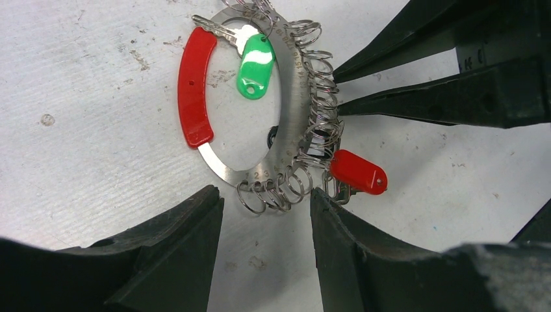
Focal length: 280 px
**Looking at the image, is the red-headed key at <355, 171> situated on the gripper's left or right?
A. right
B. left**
A

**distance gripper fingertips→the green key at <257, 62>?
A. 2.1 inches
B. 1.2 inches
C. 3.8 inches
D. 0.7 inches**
C

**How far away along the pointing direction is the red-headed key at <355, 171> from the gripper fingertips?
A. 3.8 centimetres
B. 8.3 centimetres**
A

